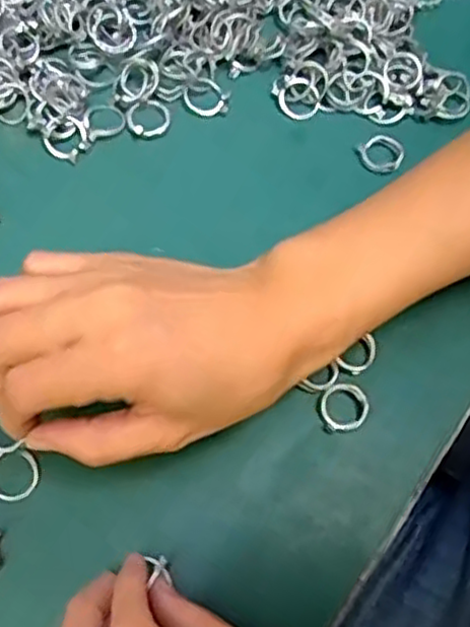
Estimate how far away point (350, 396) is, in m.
0.311
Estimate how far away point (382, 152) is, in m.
0.361
